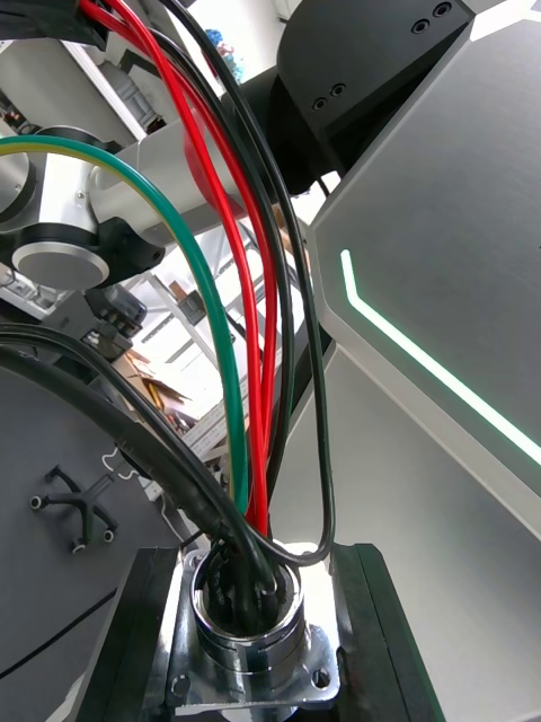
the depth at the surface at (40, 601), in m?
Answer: 1.474 metres
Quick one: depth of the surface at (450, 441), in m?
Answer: 0.141 metres
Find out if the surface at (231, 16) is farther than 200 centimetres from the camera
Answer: yes
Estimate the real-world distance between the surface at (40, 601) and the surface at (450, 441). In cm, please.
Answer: 175.6 centimetres
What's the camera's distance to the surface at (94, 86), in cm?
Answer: 249.7 centimetres
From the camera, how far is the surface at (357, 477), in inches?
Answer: 6.6 inches
